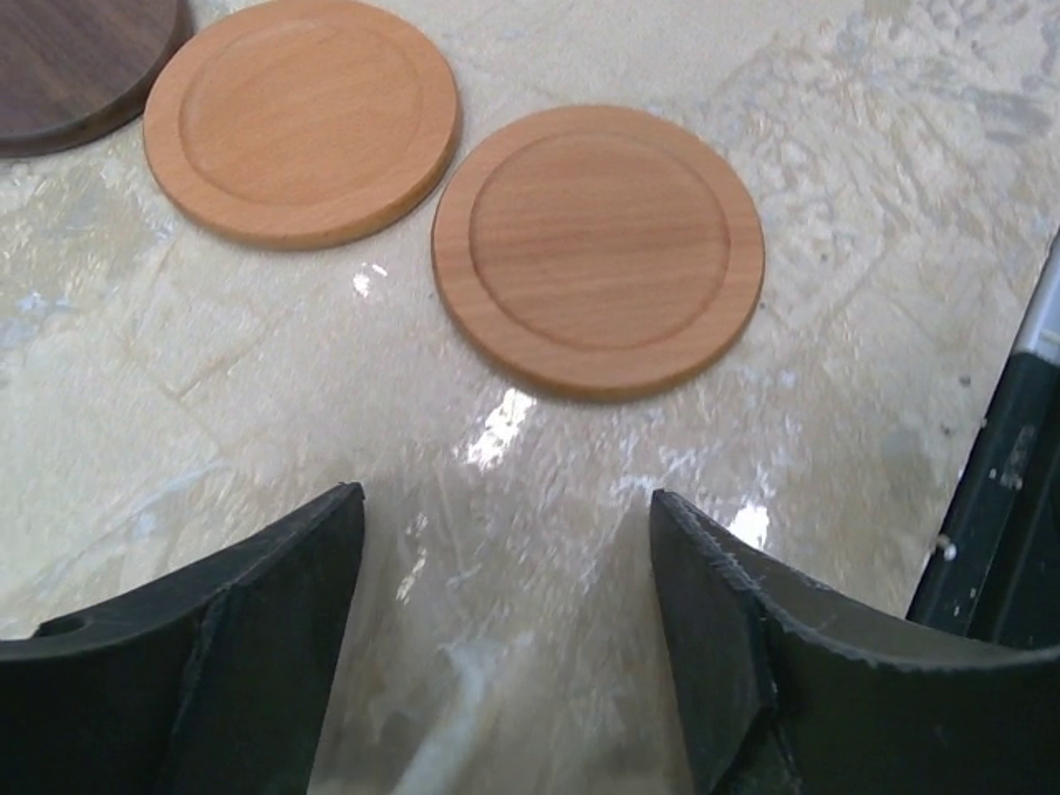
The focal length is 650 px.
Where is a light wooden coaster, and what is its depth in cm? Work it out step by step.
Position in the image: (602, 255)
Edges: (434, 253), (762, 253)
Span in pixels = 762 - 434 = 328 px
Physical span ~ 8.8 cm
Distance = focal length * physical span / span in pixels = 650 * 8.8 / 328 = 17.4 cm
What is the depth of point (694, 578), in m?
0.112
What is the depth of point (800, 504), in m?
0.156
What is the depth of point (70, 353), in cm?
16.5
